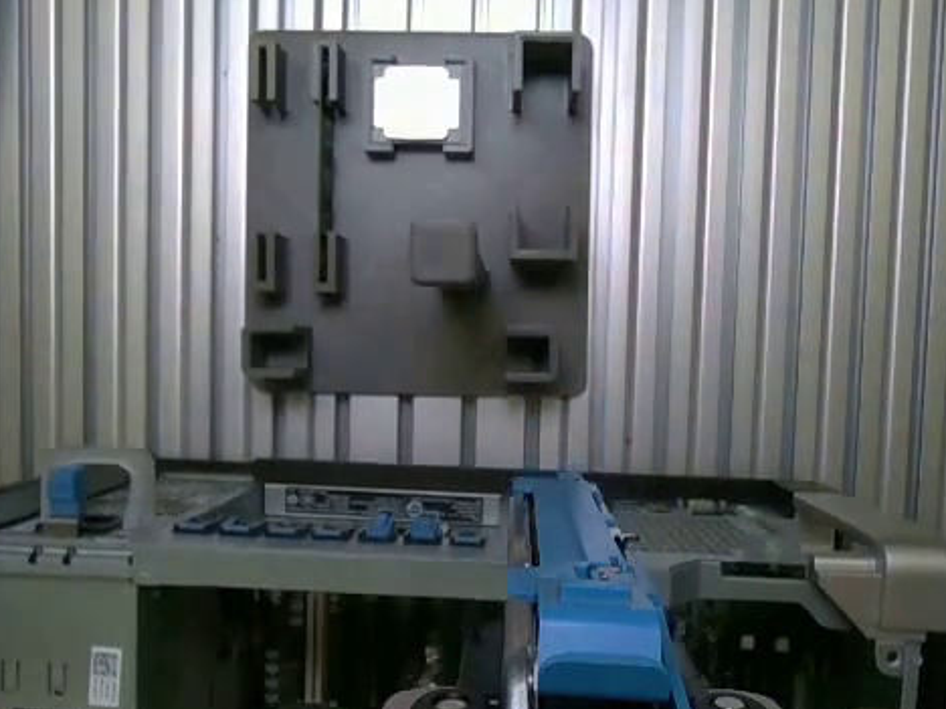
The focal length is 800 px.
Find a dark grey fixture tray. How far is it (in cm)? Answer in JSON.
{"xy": [419, 338], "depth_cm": 48.4}
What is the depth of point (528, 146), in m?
0.48
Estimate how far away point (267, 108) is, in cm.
47.2
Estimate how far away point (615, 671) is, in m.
0.11
